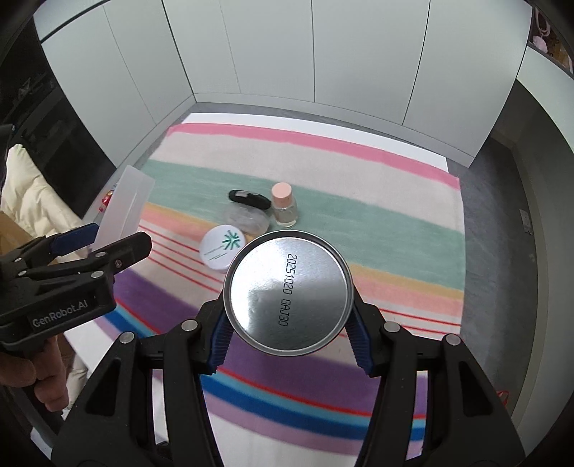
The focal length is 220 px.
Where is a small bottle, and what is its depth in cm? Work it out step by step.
Position in the image: (283, 203)
Edge pixels: (272, 207), (295, 202)
Size in pixels = √((295 - 272)² + (207 - 202)²) = 24 px
Actual size ≈ 2.5 cm
Depth = focal length · actual size / size in pixels = 220 · 2.5 / 24 = 22.9 cm
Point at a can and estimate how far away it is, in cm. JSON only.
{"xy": [287, 286], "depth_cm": 9.1}
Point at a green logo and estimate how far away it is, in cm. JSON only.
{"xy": [232, 239], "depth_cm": 24.6}
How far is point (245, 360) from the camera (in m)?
0.196
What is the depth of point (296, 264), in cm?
9.4
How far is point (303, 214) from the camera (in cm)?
27.3
